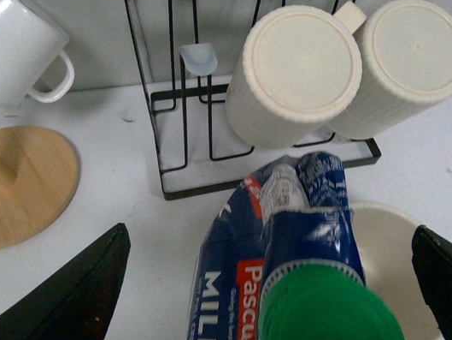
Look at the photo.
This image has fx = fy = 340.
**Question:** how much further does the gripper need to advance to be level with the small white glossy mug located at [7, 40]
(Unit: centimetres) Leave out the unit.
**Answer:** 14.1

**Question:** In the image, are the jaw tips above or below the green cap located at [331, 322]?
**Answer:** above

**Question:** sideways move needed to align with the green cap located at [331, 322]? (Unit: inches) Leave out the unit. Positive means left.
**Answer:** -0.5

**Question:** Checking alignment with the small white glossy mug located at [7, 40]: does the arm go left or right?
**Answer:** left

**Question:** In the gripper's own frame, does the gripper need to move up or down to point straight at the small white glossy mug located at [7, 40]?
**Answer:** up

